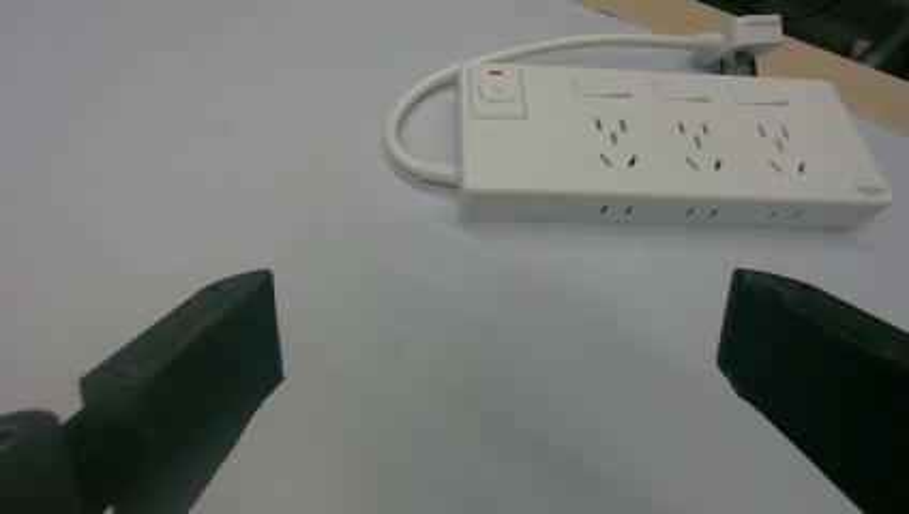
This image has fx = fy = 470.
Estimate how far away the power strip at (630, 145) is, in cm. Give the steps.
Real size ≈ 21.0 cm
Opposite edges: (459, 140), (866, 153)
Apparent size = √((866 - 459)² + (153 - 140)²) = 407 px
Distance from the camera = focal length · real size / apparent size = 470 · 21.0 / 407 = 24.3 cm
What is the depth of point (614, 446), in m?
0.186
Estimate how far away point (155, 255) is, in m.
0.211
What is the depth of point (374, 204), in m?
0.233
